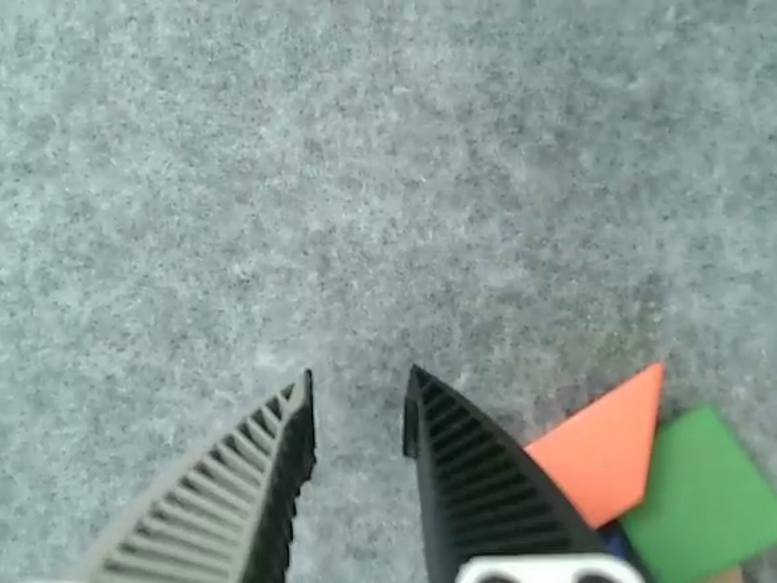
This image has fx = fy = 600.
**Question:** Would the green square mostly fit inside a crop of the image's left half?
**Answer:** no

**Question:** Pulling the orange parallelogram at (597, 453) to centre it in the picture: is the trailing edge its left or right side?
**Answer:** right

